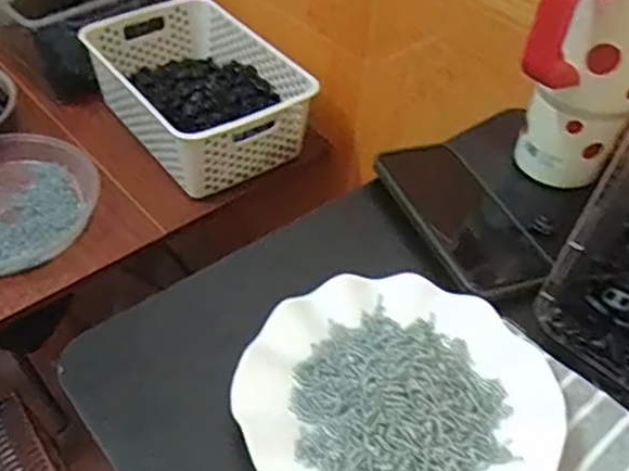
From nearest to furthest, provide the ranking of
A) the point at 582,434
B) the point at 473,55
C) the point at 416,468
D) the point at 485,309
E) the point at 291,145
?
the point at 416,468 → the point at 582,434 → the point at 485,309 → the point at 473,55 → the point at 291,145

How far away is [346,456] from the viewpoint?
1.205 ft

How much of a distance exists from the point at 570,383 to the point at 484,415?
0.068m

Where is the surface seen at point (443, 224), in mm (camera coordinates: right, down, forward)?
(131, -11, 680)

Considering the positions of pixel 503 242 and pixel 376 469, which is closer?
pixel 376 469

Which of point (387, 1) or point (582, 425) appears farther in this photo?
point (387, 1)

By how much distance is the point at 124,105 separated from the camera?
2.921 feet

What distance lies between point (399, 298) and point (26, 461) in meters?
0.618

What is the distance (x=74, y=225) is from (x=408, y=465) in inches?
21.96

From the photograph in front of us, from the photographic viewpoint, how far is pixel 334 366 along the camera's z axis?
414mm

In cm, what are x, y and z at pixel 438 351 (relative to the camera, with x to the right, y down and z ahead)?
(7.9, 7.4, 42.0)

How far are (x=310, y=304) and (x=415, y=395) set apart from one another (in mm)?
95

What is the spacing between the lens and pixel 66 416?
3.555 feet

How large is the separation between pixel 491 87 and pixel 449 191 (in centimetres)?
12.4

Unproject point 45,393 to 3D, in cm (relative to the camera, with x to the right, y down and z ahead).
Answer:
(-46.9, 27.4, 109.9)

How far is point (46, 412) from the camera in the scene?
1.067m

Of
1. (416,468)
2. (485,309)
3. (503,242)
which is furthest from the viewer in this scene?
(503,242)

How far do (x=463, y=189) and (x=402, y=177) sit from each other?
6.1 cm

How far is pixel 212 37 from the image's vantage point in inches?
40.40

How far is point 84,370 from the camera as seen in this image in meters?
0.424

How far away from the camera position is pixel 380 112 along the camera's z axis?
843 millimetres

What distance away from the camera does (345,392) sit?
15.57 inches

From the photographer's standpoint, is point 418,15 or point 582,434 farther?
point 418,15
